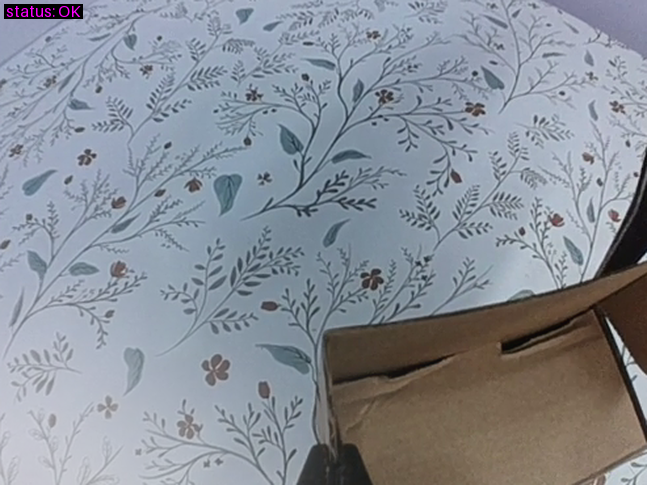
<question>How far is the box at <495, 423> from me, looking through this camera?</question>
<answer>About 5.0 inches</answer>
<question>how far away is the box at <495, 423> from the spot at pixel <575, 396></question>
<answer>About 1.3 inches</answer>
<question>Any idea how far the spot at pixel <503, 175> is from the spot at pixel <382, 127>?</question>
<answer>About 3.8 inches</answer>
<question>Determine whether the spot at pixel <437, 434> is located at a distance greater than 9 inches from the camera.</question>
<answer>No</answer>
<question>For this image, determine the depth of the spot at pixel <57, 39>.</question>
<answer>About 15.8 inches</answer>
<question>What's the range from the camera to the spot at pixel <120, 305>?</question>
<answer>About 10.0 inches</answer>
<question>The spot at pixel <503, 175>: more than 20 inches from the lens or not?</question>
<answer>No</answer>
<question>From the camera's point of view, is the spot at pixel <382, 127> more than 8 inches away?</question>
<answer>Yes</answer>
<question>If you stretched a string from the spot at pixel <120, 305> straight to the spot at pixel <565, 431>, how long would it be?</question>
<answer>About 9.6 inches</answer>
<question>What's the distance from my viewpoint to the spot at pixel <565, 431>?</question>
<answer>About 4.9 inches</answer>
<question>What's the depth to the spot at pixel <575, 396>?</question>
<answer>About 5.1 inches</answer>
